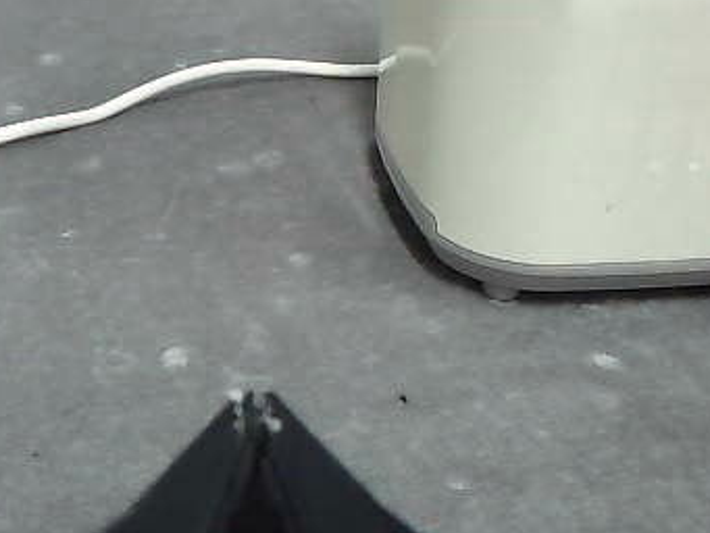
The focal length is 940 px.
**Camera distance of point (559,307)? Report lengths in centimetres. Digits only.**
36.1

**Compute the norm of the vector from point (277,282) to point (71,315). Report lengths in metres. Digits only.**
0.080

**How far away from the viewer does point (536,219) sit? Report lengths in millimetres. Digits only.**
330

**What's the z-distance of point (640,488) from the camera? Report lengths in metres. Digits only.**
0.290

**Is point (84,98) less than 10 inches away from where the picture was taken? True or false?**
False

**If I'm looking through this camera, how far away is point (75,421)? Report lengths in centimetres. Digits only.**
30.0

